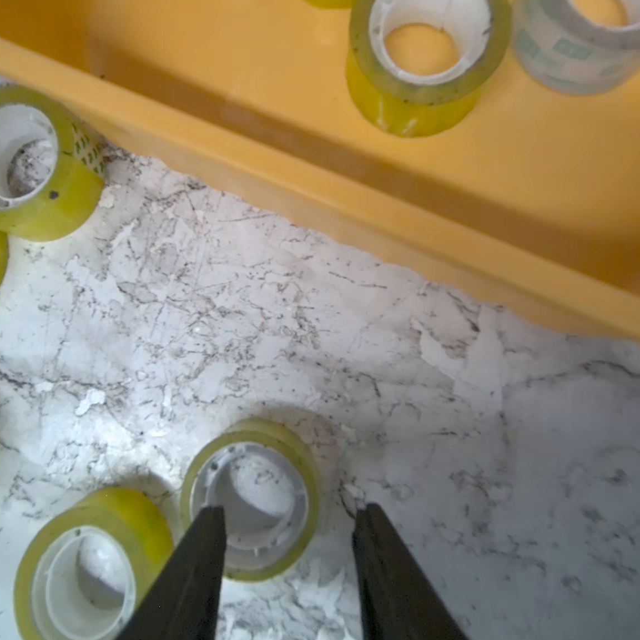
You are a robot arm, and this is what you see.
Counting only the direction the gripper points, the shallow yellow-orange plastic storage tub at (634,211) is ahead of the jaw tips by 6cm.
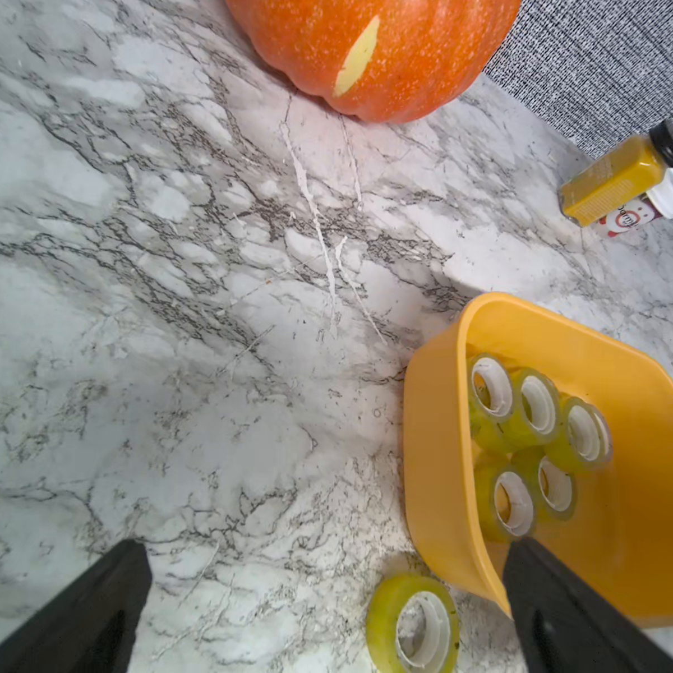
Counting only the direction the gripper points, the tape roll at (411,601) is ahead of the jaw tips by 5cm.
